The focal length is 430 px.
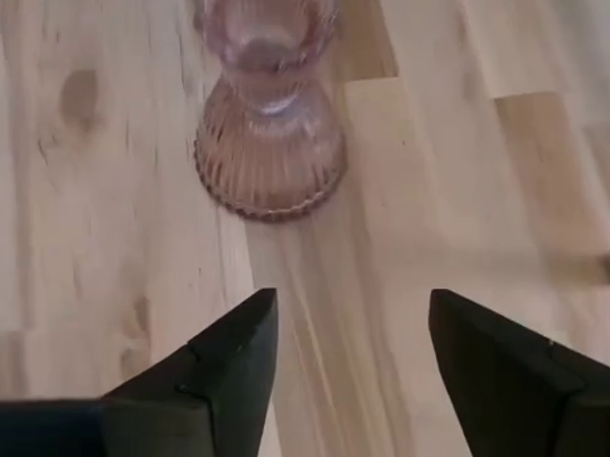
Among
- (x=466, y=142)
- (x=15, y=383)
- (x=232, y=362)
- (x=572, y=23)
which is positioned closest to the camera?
(x=232, y=362)

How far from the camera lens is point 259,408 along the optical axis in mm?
85

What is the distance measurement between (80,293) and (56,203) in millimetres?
42

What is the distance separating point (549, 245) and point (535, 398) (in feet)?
0.512

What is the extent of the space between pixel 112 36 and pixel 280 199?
0.119 m

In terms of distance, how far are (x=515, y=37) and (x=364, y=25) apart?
0.082 meters

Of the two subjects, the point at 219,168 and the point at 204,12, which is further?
the point at 219,168

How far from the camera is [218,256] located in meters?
0.187

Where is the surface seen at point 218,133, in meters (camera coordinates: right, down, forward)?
(-0.035, -0.039, 0.177)

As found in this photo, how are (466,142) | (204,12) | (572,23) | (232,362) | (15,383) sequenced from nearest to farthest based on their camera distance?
(232,362)
(204,12)
(15,383)
(466,142)
(572,23)

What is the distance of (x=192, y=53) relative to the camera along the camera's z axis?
0.212 m

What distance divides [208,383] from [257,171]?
12.4cm

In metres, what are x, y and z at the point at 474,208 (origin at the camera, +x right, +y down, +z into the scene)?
(0.079, -0.009, 0.198)

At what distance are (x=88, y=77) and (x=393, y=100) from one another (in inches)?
5.75

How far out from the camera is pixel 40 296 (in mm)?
179

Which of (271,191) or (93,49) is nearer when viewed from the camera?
(271,191)

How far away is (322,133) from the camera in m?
0.182

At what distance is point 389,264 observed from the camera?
189 mm

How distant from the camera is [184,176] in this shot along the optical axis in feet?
0.641

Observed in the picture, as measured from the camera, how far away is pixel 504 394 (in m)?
0.071

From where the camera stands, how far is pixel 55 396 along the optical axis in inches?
6.66

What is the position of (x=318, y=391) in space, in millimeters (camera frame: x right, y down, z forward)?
(6, 66, 174)

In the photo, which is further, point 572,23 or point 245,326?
point 572,23
